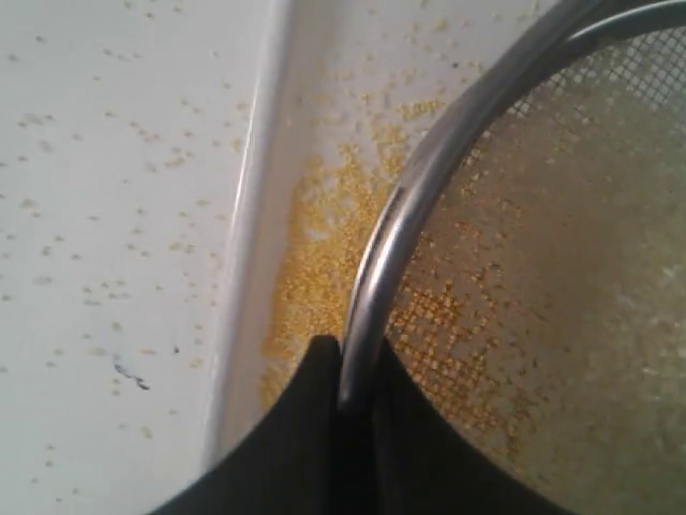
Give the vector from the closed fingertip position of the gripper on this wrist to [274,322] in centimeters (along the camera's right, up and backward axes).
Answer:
(-2.5, 0.1, -6.2)

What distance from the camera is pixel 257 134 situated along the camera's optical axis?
17.7 cm

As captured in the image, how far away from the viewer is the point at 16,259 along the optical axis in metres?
0.17

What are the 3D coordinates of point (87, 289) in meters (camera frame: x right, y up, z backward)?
(-0.083, -0.018, -0.173)

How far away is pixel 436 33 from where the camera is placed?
18.6 centimetres

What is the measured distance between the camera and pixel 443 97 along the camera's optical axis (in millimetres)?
188

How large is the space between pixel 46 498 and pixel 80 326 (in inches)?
2.23

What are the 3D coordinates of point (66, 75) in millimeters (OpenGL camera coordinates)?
(-88, 50, -170)

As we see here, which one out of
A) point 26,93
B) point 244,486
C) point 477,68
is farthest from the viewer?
point 477,68

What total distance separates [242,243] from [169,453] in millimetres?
75

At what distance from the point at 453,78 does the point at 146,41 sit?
0.344 ft

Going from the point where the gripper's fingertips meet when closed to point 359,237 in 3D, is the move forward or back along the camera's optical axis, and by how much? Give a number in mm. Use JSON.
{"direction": "forward", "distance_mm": 65}

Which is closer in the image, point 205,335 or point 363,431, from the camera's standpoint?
point 363,431

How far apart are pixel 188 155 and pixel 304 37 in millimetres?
56

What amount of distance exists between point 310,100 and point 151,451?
0.13 meters

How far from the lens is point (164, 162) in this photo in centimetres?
17.6

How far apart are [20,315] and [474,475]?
157mm

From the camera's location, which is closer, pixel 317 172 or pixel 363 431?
pixel 363 431

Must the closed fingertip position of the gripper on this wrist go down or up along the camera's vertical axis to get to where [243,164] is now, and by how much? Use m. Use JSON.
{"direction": "up", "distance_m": 0.055}

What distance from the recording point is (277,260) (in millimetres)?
181

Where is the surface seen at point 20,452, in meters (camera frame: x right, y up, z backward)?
(-0.103, -0.070, -0.170)

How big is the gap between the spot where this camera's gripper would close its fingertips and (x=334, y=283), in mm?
66

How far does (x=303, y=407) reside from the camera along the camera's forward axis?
8.5cm

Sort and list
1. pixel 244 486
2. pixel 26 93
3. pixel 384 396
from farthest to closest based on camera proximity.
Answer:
pixel 26 93
pixel 384 396
pixel 244 486

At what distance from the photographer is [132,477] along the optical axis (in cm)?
17.7

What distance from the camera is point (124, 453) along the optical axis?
176 mm

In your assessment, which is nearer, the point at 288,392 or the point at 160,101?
the point at 288,392
